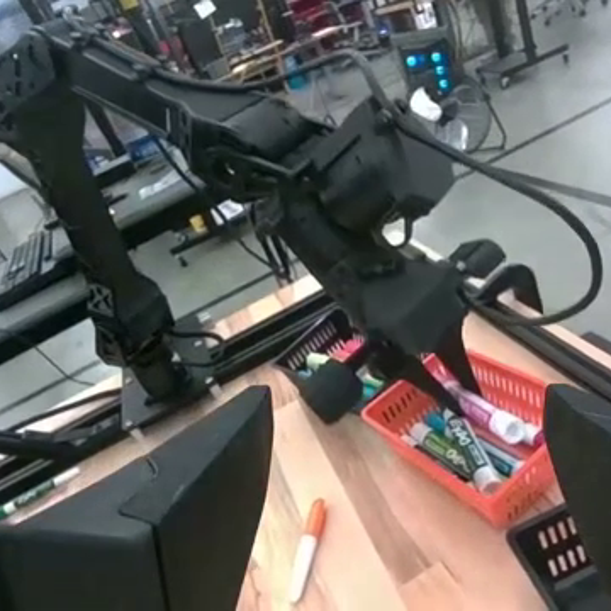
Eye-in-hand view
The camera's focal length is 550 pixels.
The gripper-frame vertical offset from the gripper line to the orange-capped marker located at x=316, y=516 comes out to 27.0 centimeters down.
The alignment correction needed for the black basket located at x=543, y=540 in the gripper's own frame is 10.7 centimeters right and 20.1 centimeters down.
In the photo, the orange-capped marker located at x=316, y=516 is found to the left of the gripper.
The fingertips would draw even with the orange-capped marker located at x=316, y=516 after a forward move of 27.3 centimeters.
